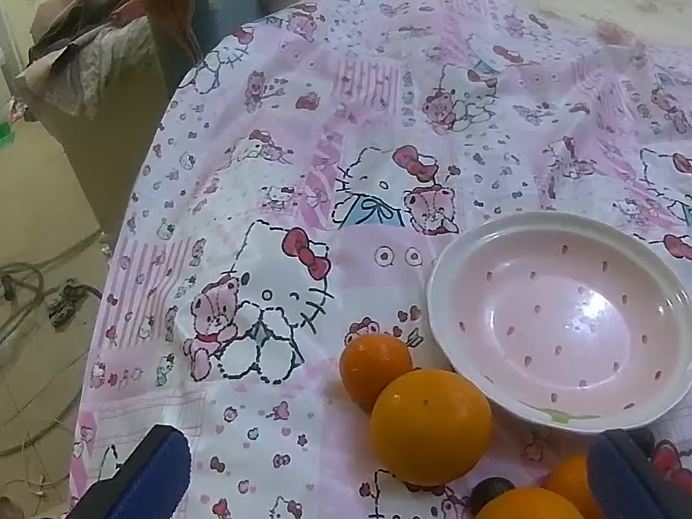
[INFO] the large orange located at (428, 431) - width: 6.2 cm
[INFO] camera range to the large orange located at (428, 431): 22.5 cm
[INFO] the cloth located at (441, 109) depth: 52.5 cm
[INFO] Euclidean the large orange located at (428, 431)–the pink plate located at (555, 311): 16.1 cm
